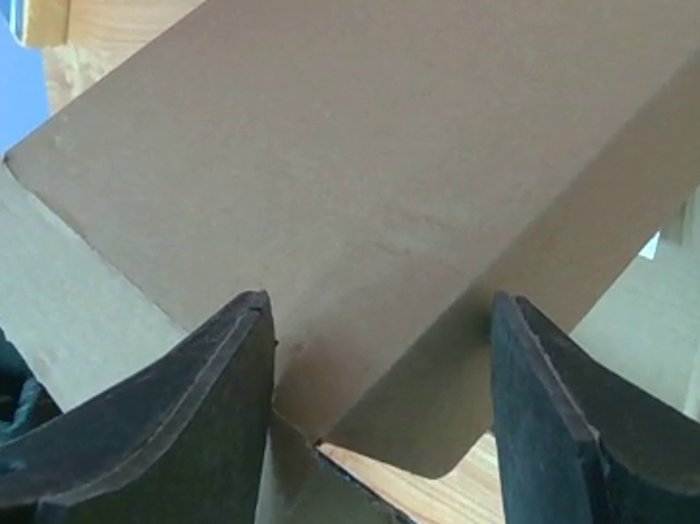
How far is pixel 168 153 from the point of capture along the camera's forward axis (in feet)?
0.731

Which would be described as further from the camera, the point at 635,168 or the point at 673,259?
the point at 673,259

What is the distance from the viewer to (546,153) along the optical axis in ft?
0.543

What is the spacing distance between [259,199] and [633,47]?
91 millimetres

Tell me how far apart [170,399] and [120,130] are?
0.165m

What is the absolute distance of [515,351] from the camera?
0.383 feet

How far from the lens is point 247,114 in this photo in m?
0.222

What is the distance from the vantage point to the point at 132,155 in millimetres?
230

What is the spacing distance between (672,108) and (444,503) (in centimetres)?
22.8

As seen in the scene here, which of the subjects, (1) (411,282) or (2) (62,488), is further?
(1) (411,282)

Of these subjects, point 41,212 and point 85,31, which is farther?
point 85,31

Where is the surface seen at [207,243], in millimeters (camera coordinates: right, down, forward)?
(-32, -4, 186)

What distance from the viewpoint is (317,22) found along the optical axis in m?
0.244

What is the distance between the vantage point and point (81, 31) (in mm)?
597

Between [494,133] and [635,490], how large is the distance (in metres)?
0.122

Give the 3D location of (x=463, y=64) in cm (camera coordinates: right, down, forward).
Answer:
(2.8, -4.8, 19.8)

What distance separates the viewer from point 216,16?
278 millimetres

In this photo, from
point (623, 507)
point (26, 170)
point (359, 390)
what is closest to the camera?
point (623, 507)

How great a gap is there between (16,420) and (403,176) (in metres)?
0.172

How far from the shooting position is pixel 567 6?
0.199 m

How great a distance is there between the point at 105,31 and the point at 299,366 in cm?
47.2

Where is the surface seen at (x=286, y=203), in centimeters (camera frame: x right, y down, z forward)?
(-1.4, -1.3, 18.7)

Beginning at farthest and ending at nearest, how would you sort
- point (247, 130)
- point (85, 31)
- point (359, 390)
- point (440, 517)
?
point (85, 31), point (440, 517), point (247, 130), point (359, 390)
